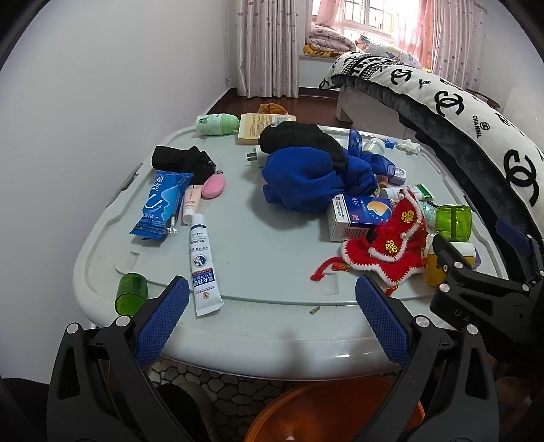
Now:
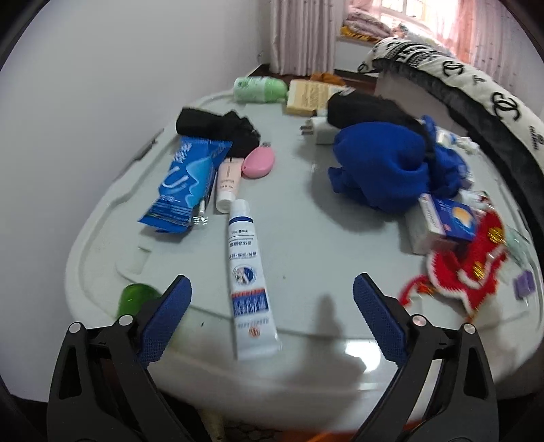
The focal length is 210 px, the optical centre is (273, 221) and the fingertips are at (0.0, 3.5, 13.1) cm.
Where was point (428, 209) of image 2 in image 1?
[339, 206]
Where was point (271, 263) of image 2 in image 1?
[219, 254]
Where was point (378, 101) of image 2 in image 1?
[302, 127]
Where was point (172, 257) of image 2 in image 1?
[154, 256]
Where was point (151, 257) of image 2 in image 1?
[139, 258]
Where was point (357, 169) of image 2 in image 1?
[276, 184]
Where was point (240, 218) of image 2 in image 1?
[198, 225]
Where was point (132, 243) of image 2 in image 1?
[125, 250]
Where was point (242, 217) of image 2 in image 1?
[199, 225]
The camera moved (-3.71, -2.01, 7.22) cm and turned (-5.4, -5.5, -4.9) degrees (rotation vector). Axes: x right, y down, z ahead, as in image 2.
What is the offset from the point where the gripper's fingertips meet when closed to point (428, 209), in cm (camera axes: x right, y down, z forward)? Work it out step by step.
Match in image 1: (339, 206)
Lens distortion: too large to triangulate
Depth by eye: about 14.4 cm
Right of the camera: about 13.3 cm
Down from the camera: about -1.0 cm
From the fingertips = (right, down, depth) - fingertips = (13.3, -1.0, 14.4) - (0.0, 3.5, 13.1) = (13.3, -4.5, 1.3) cm
Would the fingertips close on that exact spot? no
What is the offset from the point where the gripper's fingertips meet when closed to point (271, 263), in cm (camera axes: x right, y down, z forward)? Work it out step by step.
Match in image 1: (219, 254)
Lens distortion: small
Without the rotation = (219, 254) rotated by (5.4, 5.5, 4.9) degrees = (239, 230)
Disparity in y = 230 - 263 = -33 px
Pixels from centre = 230 - 221 = 9 px
Depth = (focal length * move down - pixels from centre * move ahead) / disparity = (210 * (-2.01) - 9 * 7.22) / (-33) = (-422.1 - 64.98) / (-33) = -487.08 / (-33) = 14.8 cm
Right of the camera = (x - centre x) * depth / focal length = (271 - 273) * 14.8 / 210 = -0.1 cm
Down from the camera = (y - centre y) * depth / focal length = (263 - 221) * 14.8 / 210 = 3.0 cm
From the fingertips = (right, down, depth) - fingertips = (-0.1, 3.0, 14.8) - (0.0, 3.5, 13.1) = (-0.1, -0.5, 1.7) cm
Would the fingertips close on that exact spot? no
